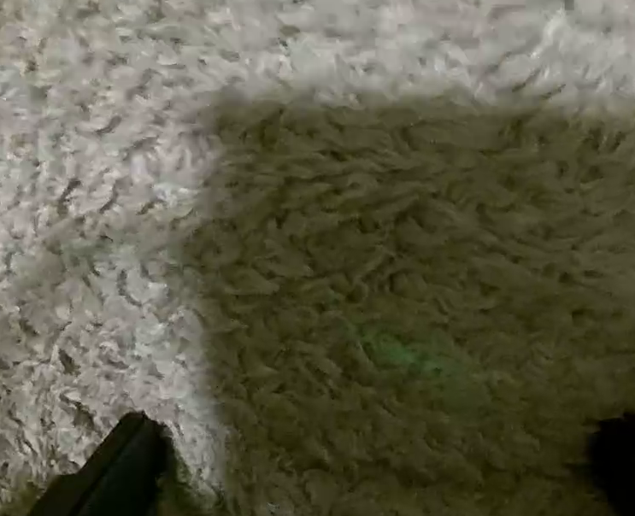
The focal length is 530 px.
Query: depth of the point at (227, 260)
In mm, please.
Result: About 99 millimeters.
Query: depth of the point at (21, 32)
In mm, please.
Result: About 112 millimeters.
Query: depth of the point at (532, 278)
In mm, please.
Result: About 92 millimeters.
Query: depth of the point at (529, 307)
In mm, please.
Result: About 92 millimeters.
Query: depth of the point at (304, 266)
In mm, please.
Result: About 97 millimeters.
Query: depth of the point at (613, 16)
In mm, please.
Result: About 97 millimeters.
